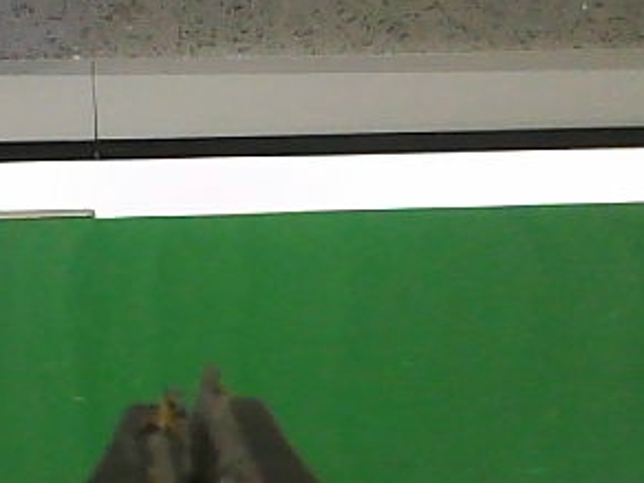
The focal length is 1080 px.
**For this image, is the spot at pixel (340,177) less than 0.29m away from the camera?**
No.

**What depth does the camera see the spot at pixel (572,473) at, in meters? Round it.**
0.28m.

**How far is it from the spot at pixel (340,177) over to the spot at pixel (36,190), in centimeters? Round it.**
15cm.

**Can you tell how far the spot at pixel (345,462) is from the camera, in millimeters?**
275mm.

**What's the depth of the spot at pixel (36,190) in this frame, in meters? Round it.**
0.53m.

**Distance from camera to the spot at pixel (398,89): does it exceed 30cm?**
Yes.

